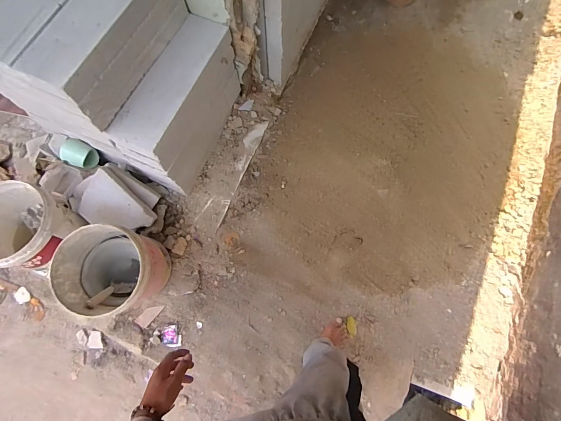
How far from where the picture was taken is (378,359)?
1359 millimetres

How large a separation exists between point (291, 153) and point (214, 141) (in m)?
0.378

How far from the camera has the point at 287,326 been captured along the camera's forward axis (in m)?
1.392

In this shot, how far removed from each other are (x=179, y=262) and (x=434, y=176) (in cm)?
115.3

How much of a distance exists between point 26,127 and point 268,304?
1.495 m

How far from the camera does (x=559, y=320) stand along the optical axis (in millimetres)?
1147

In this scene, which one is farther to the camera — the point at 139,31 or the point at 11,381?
the point at 11,381

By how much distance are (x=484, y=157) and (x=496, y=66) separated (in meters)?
0.606

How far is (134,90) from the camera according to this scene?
1154 millimetres

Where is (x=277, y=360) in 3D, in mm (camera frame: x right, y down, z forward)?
(-12, 636, 1335)

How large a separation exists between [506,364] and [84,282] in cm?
169.3

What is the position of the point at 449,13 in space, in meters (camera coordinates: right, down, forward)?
(0.951, -1.110, 1.823)

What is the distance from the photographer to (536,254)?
138.8 centimetres

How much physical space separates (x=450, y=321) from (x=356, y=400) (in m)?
1.047

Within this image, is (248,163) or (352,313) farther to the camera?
(248,163)

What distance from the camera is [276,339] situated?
137.1 cm

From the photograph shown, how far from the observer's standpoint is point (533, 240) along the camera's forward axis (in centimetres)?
142.3

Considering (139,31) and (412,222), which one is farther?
(412,222)

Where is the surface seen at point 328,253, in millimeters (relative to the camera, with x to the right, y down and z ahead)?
(216, 196, 1443)

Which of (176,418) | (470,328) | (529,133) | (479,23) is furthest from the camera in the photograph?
(479,23)

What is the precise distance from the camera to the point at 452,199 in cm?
140.4

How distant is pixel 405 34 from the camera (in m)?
1.776

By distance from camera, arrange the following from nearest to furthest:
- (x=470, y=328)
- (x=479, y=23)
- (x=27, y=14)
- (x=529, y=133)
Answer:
(x=27, y=14) < (x=470, y=328) < (x=529, y=133) < (x=479, y=23)
